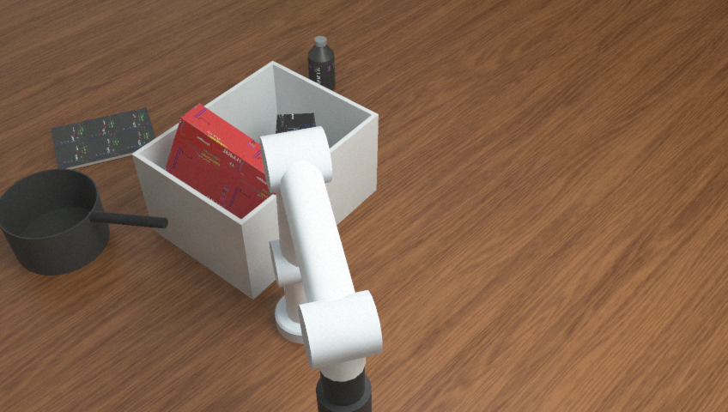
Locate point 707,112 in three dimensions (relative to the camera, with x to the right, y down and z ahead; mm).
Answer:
(874, -239, 1955)

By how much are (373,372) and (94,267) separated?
62.5 centimetres

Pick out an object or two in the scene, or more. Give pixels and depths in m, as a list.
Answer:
- bottle [322,63]: 1.924 m
- book [102,139]: 1.849 m

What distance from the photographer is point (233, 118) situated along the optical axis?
5.551ft

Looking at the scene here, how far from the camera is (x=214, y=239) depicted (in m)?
1.487

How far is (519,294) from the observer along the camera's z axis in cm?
154.6

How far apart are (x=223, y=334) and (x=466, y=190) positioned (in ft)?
2.100

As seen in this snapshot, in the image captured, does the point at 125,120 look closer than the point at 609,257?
No

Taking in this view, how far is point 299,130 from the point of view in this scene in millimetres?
1124

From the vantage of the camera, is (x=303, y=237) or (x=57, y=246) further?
(x=57, y=246)

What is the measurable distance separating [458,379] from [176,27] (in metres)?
1.351

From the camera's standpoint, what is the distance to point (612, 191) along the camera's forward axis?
68.98 inches

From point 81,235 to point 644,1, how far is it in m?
1.750

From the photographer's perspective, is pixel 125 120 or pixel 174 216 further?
pixel 125 120

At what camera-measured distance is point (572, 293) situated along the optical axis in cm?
154.8

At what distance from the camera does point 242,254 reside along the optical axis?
1443mm

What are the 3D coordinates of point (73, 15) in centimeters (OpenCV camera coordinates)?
(-84.8, -55.5, 224.4)

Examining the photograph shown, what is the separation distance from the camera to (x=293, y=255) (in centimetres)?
129.5
